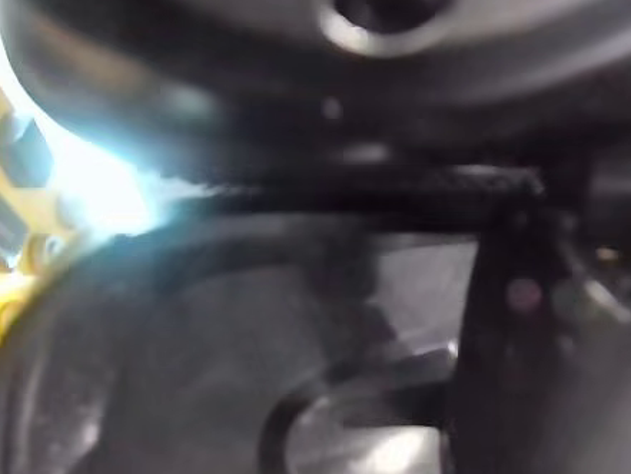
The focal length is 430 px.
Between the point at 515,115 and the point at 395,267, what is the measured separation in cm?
3.6

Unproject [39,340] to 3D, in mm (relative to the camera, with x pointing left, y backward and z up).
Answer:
(38, -63, -15)

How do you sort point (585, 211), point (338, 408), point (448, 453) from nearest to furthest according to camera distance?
point (585, 211)
point (448, 453)
point (338, 408)

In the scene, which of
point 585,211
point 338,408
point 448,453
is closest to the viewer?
point 585,211

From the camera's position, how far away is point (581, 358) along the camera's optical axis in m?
0.044

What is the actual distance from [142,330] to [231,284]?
0.052 feet

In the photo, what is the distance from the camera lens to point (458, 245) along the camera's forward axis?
0.075 meters

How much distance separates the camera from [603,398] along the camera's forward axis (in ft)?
0.141

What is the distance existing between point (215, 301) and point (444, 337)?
0.048 metres

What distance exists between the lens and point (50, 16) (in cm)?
5.1

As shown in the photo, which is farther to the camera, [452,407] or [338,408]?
[338,408]

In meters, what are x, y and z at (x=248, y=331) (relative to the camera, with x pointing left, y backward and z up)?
(0.012, -0.080, -0.018)

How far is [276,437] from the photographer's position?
89mm

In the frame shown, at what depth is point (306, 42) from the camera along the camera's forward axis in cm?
4.9

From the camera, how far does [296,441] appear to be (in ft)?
0.296

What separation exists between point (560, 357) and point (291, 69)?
44mm

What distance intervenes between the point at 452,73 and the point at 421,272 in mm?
40

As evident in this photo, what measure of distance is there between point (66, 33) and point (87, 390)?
0.163 ft

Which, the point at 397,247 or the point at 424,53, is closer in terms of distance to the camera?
the point at 424,53

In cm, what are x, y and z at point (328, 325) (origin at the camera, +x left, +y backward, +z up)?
(-0.3, -8.4, -1.8)

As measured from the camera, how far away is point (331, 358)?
0.087 m

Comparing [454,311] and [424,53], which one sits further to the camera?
[454,311]

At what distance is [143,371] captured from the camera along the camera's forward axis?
0.244 ft
